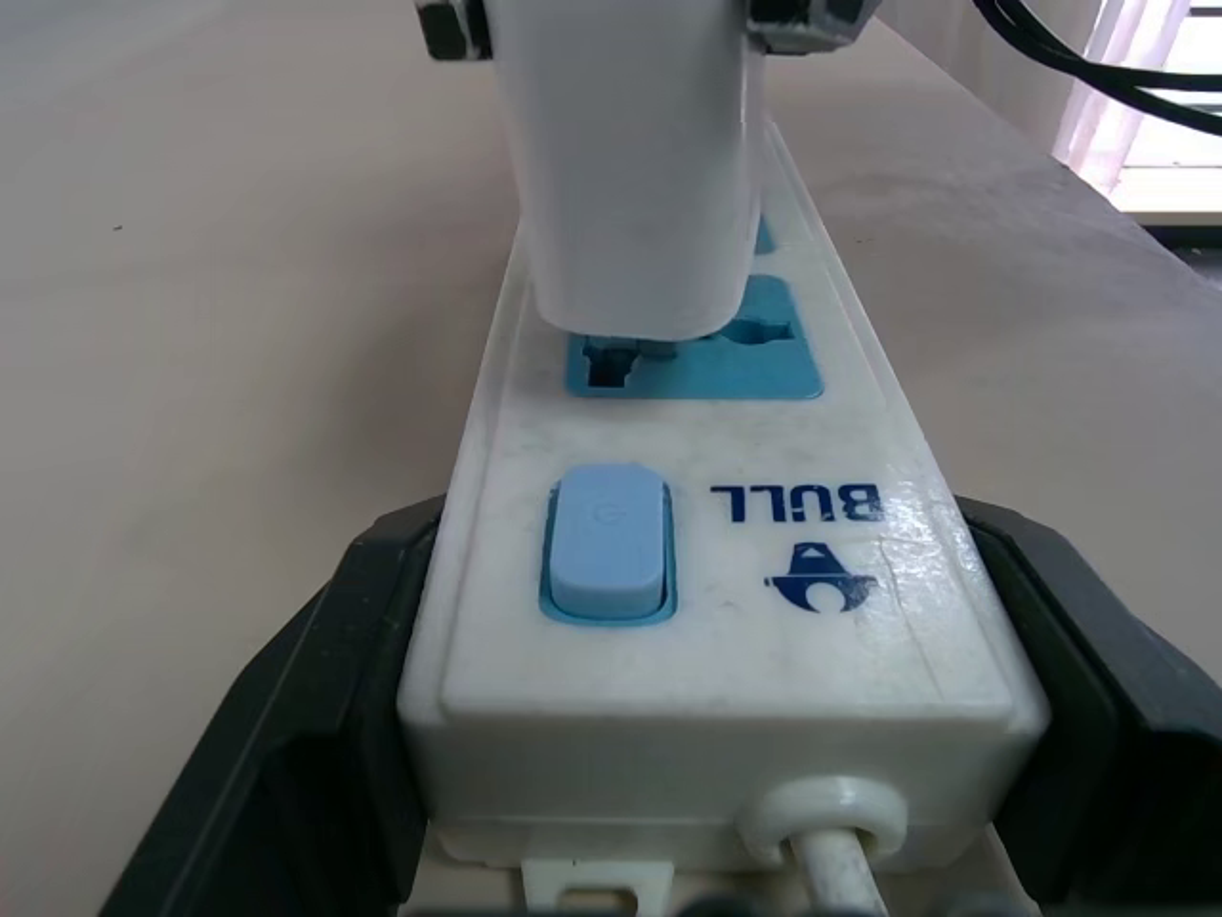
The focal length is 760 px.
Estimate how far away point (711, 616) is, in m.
0.07
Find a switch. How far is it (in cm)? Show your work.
Pixel: (608, 545)
Opposite edges: (545, 544), (673, 544)
Size in the image = 673 - 545 = 128 px
Actual size ≈ 1.3 cm
Depth = focal length · actual size / size in the image = 760 · 1.3 / 128 = 7.7 cm
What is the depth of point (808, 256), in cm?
12.6
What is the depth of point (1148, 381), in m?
0.16
